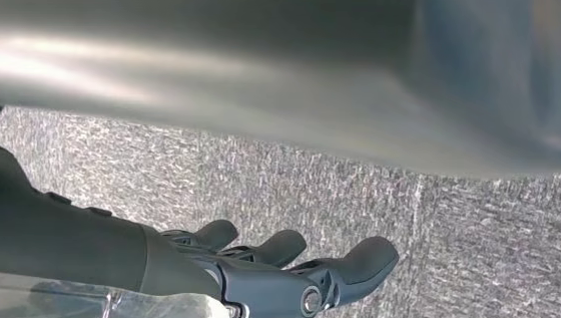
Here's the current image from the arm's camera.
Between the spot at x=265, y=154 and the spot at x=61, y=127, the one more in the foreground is the spot at x=265, y=154.
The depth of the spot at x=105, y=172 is 118.3 centimeters.
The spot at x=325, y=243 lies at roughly 82.9 centimeters from the camera.
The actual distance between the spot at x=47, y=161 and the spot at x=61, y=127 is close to 14.2 centimeters.
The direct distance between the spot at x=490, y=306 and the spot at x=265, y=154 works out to 45.6 centimeters.
